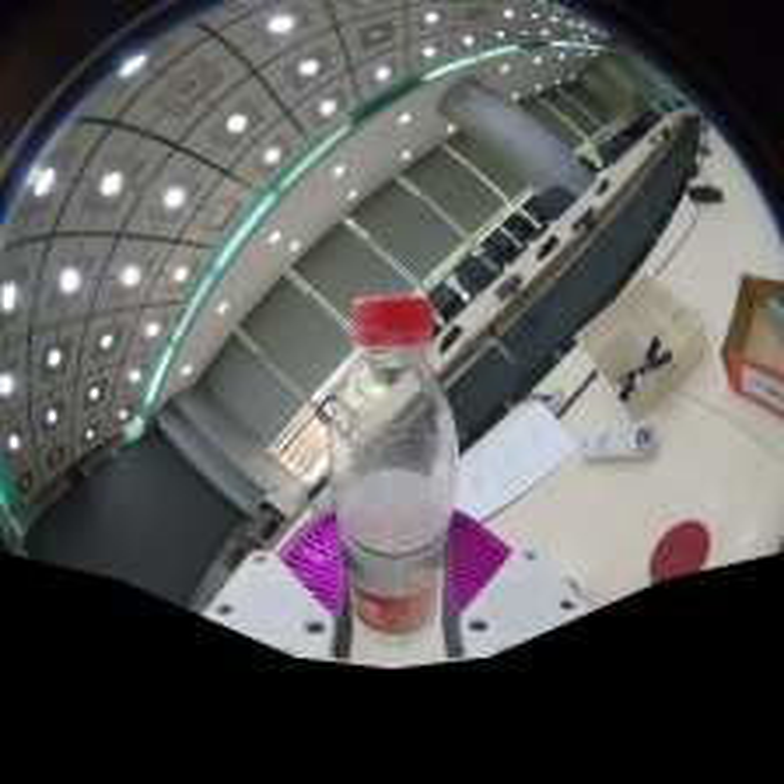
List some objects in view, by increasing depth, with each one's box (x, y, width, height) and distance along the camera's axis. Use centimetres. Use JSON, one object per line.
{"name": "white remote control", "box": [581, 427, 73, 31], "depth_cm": 33.9}
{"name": "white paper sheet", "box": [458, 402, 120, 120], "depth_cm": 55.9}
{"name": "black conference microphone", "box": [497, 273, 25, 28], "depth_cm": 169.9}
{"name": "black office chair", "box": [525, 186, 53, 38], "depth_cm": 238.7}
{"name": "black office chair", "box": [455, 256, 49, 42], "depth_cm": 461.1}
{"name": "black office chair", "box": [483, 231, 39, 35], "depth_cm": 474.3}
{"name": "black office chair", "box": [504, 214, 38, 31], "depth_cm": 474.5}
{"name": "black office chair", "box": [427, 284, 39, 38], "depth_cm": 483.6}

